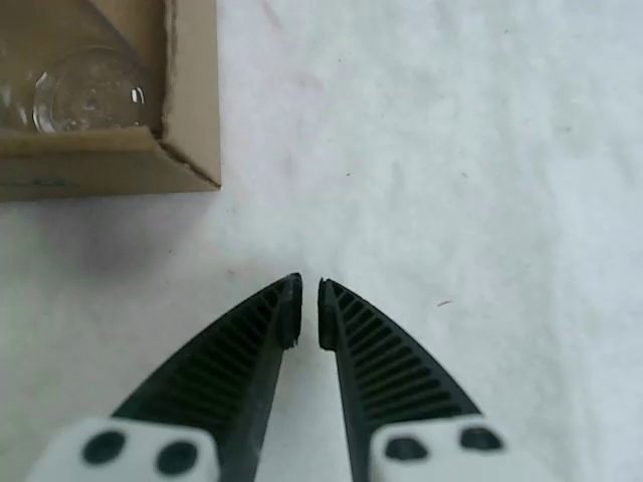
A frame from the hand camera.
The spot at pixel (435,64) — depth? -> 0.190 m.
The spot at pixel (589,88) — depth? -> 0.187 m.
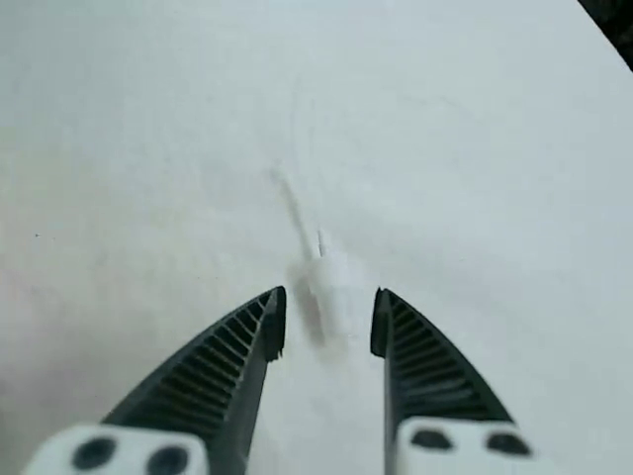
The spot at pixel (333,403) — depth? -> 0.220 m.
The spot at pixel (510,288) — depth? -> 0.281 m.
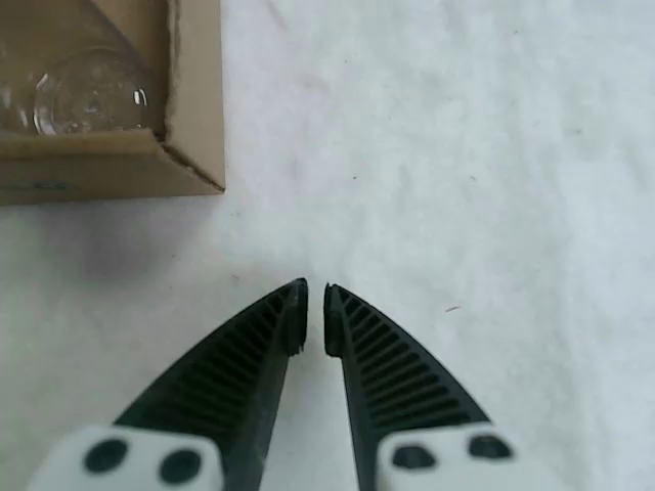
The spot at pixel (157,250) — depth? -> 0.179 m.
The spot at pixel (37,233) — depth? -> 0.179 m.
